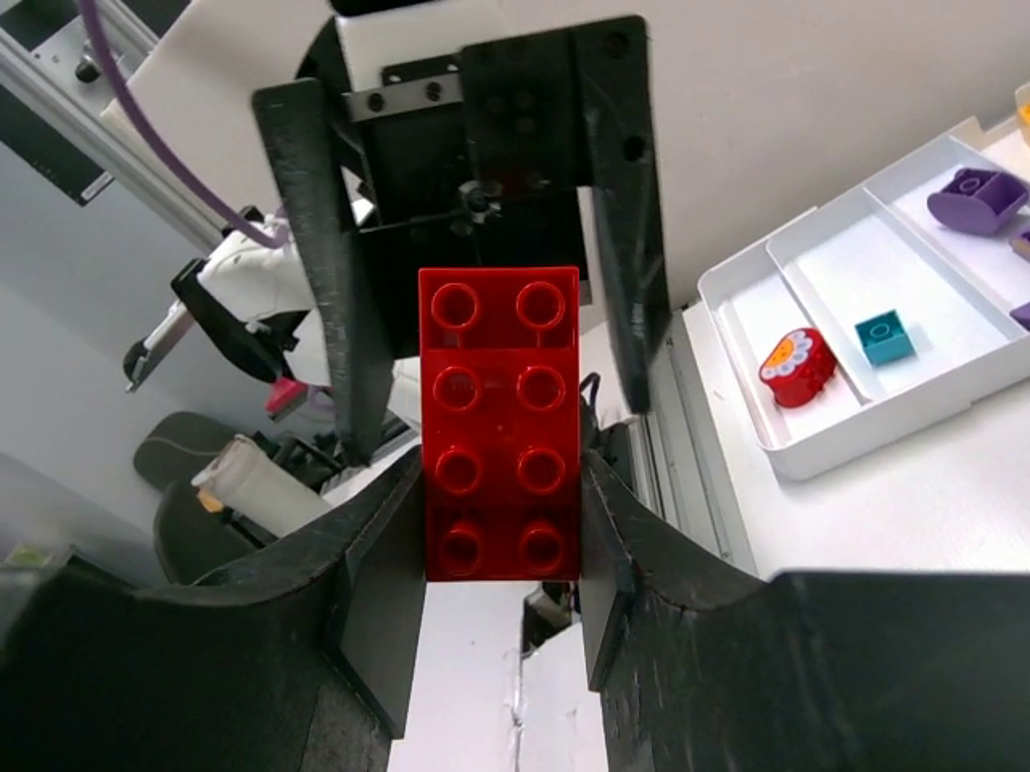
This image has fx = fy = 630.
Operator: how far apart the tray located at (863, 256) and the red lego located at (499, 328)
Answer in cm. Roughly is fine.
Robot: ~57 centimeters
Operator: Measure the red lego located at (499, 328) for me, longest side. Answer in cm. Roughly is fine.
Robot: ~6 centimeters
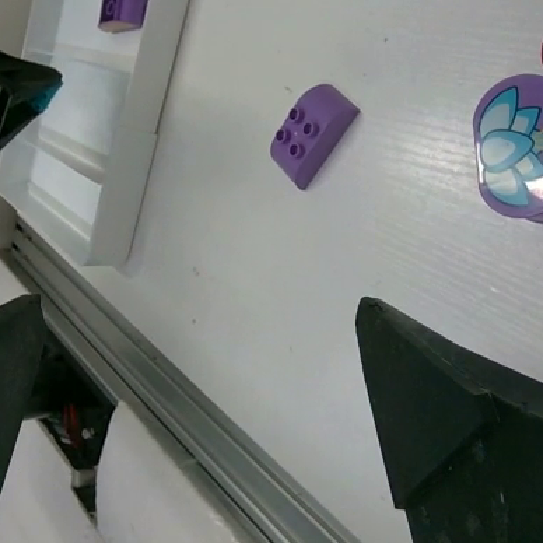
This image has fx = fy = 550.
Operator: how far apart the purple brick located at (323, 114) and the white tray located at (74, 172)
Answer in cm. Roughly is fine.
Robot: ~36 centimeters
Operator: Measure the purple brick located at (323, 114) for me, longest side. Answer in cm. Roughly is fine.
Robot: ~6 centimeters
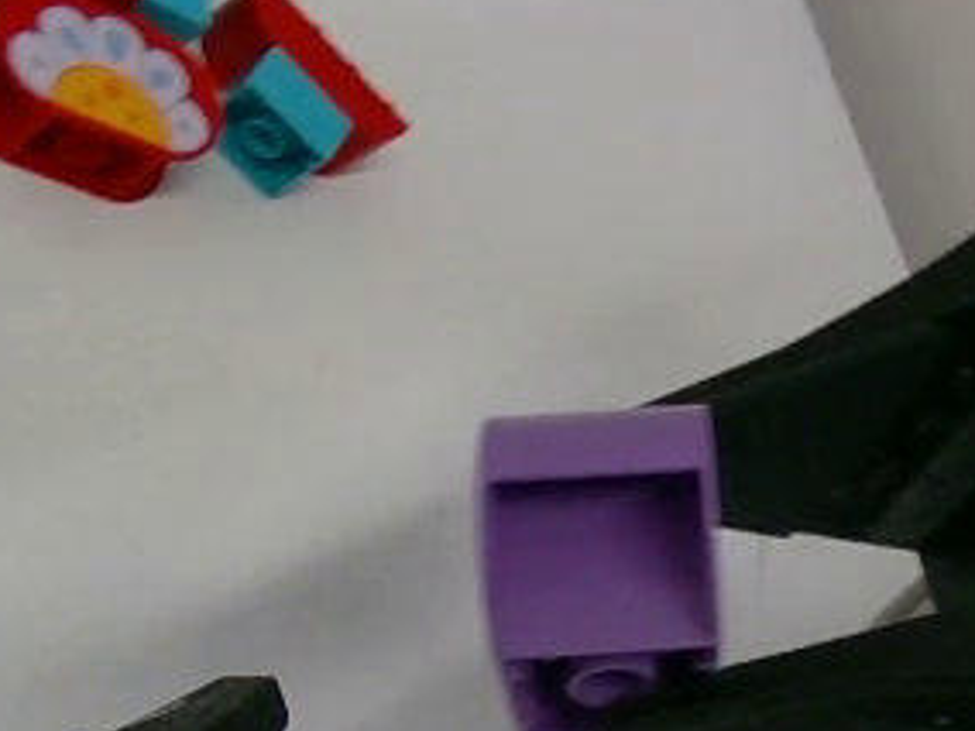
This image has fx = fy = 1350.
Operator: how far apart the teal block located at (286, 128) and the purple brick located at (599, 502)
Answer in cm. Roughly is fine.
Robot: ~27 centimeters
